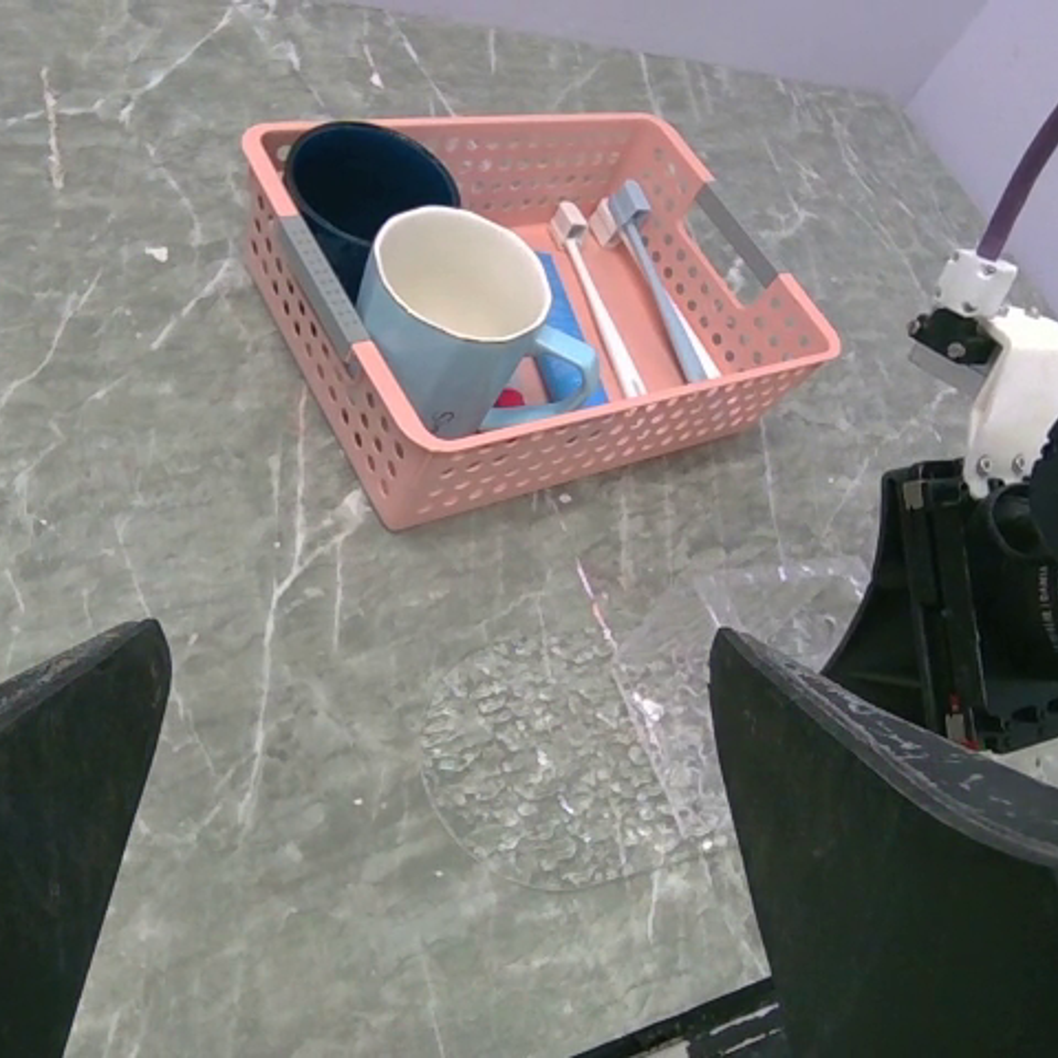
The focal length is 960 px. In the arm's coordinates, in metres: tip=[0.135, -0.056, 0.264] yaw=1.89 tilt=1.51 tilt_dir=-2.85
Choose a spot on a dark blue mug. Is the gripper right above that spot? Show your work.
Dark blue mug: pixel (362, 175)
Going straight down, the gripper lands at: (201, 961)
Error right in the picture ≈ 0.009 m
Error up in the picture ≈ 0.376 m
Picture right, in the arm's axes = (cos(yaw), sin(yaw)) = (cos(1.89), sin(1.89)) = (-0.314, 0.949)
Picture up, in the arm's axes = (-sin(yaw), cos(yaw)) = (-0.949, -0.314)
Move = error right × picture right + error up × picture up = 0.009 × (-0.314, 0.949) + 0.376 × (-0.949, -0.314) = (-0.360, -0.110) m
Goal = tip + move = (0.135, -0.056) + (-0.360, -0.110) = (-0.225, -0.166) m
Distance to move = √((-0.360)² + (-0.110)²) = 0.376 m
Lined up (within 0.02 m)? 0.376 ≥ 0.02, so no
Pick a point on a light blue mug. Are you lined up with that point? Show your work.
Light blue mug: pixel (452, 292)
Going straight down, the gripper lands at: (201, 961)
Error right in the picture ≈ 0.056 m
Error up in the picture ≈ 0.283 m
Picture right, in the arm's axes = (cos(yaw), sin(yaw)) = (cos(1.89), sin(1.89)) = (-0.314, 0.949)
Picture up, in the arm's axes = (-sin(yaw), cos(yaw)) = (-0.949, -0.314)
Move = error right × picture right + error up × picture up = 0.056 × (-0.314, 0.949) + 0.283 × (-0.949, -0.314) = (-0.286, -0.036) m
Goal = tip + move = (0.135, -0.056) + (-0.286, -0.036) = (-0.151, -0.092) m
Distance to move = √((-0.286)² + (-0.036)²) = 0.288 m
Lined up (within 0.02 m)? 0.288 ≥ 0.02, so no
